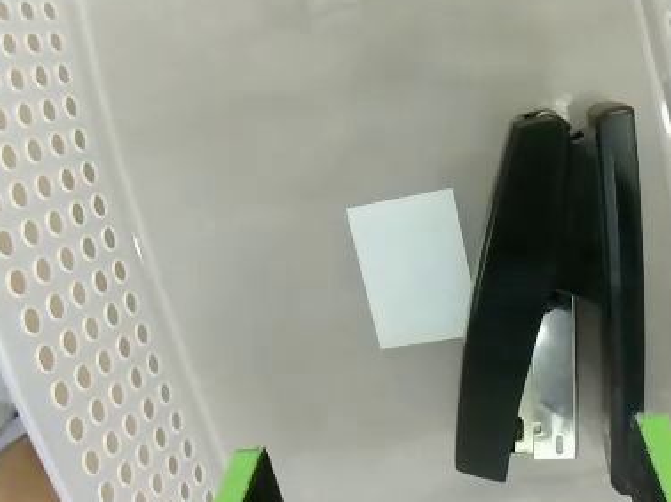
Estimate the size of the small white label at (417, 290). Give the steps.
True size ≈ 4.9 cm
Opposite edges: (400, 200), (427, 341)
Size in the image = √((427 − 400)² + (341 − 200)²) = 144 px
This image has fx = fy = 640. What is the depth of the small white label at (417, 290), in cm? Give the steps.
Distance from the camera = focal length × true size ÷ size in the image = 640 × 4.9 ÷ 144 = 21.8 cm
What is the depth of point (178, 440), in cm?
22.6
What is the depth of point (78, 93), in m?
0.20
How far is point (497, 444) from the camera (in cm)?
19.3
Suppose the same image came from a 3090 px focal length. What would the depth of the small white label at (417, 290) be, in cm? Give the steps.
Distance from the camera = focal length × true size ÷ size in the image = 3090 × 4.9 ÷ 144 = 105.1 cm
